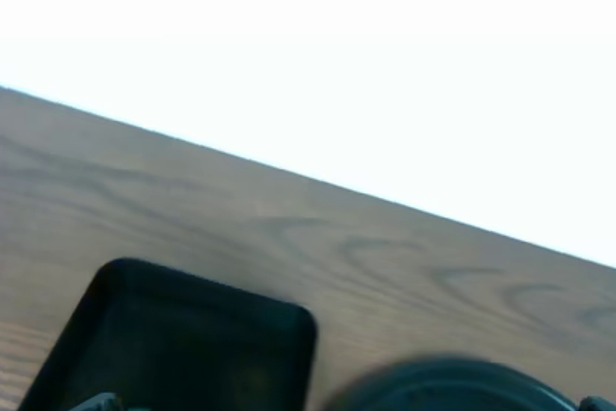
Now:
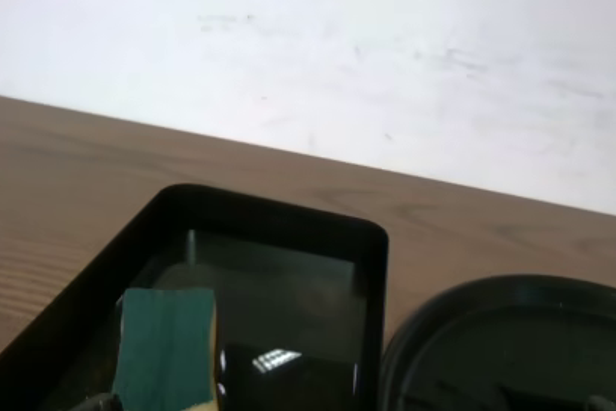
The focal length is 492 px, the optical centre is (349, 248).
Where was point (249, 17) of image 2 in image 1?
[202, 24]
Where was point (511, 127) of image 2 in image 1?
[467, 165]
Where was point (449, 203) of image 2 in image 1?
[394, 236]
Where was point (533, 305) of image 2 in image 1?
[444, 385]
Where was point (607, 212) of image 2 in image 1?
[545, 244]
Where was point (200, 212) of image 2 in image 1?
[141, 282]
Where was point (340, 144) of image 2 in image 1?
[294, 156]
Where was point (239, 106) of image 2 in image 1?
[188, 108]
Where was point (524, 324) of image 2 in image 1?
[431, 408]
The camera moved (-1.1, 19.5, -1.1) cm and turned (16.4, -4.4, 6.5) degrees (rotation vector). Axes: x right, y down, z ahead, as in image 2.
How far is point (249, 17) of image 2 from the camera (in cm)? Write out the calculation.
Same point in image 1: (202, 24)
Lens distortion: small
Corrected for the turn = (202, 24) rotated by (-16.4, 4.4, -6.5) degrees = (238, 194)
Shift in y = 194 - 17 = 177 px
Pixels from centre = 194 - 248 = -54 px
Depth = (focal length * move down - pixels from centre * move ahead) / shift = (492 * 19.5 - (-54) * (-1.1)) / 177 = (9594 - 59.4) / 177 = 9534.6 / 177 = 53.9 cm
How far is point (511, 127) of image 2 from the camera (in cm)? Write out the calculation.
Same point in image 1: (467, 165)
Lens distortion: small
Corrected for the turn = (467, 165) rotated by (-16.4, 4.4, -6.5) degrees = (504, 291)
Shift in y = 291 - 127 = 164 px
Pixels from centre = 291 - 248 = 43 px
Depth = (focal length * move down - pixels from centre * move ahead) / shift = (492 * 19.5 - 43 * (-1.1)) / 164 = (9594 - (-47.3)) / 164 = 9641.3 / 164 = 58.8 cm
